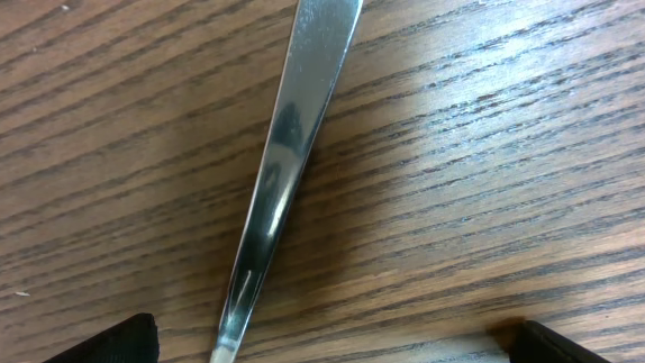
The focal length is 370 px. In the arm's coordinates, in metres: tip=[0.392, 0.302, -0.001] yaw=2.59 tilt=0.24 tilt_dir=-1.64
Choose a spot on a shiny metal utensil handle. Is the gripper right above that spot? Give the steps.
Shiny metal utensil handle: at (325, 23)
Going straight down, the gripper lands at: (336, 318)
Gap right in the picture ~ -0.003 m
Gap up in the picture ~ 0.076 m
Picture right, in the arm's axes = (cos(yaw), sin(yaw)) = (cos(2.59), sin(2.59)) = (-0.852, 0.524)
Picture up, in the arm's axes = (-sin(yaw), cos(yaw)) = (-0.524, -0.852)
Move = gap right * picture right + gap up * picture up = -0.003 * (-0.852, 0.524) + 0.076 * (-0.524, -0.852) = (-0.037, -0.066) m
Target = tip + move = (0.392, 0.302) + (-0.037, -0.066) = (0.355, 0.236) m
Distance to move = sqrt((-0.037)**2 + (-0.066)**2) = 0.076 m
Lined up (within 0.02 m)? 0.076 >= 0.02, so no
